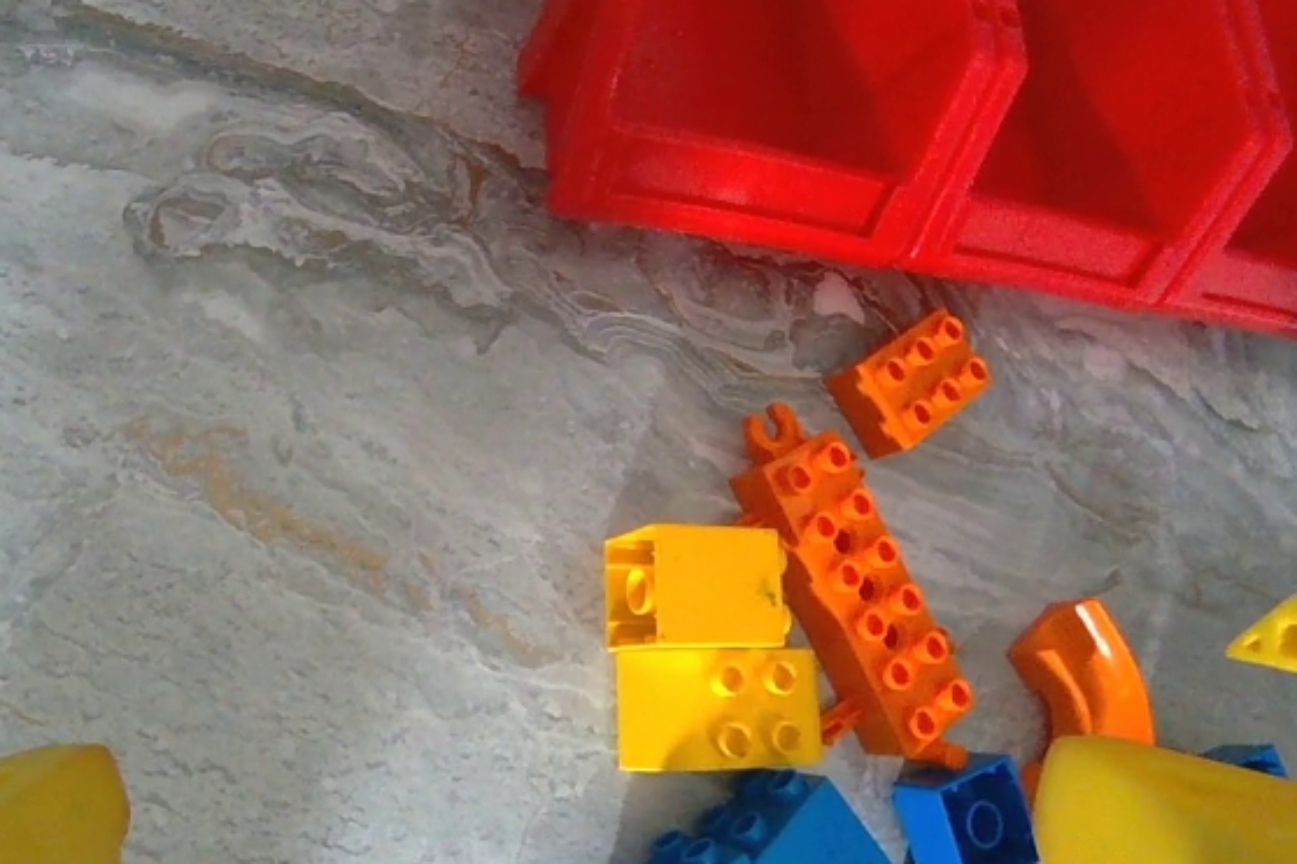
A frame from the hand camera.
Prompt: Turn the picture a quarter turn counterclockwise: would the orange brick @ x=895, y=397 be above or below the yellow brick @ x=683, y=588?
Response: above

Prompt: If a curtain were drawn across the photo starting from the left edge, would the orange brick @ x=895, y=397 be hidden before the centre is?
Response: no

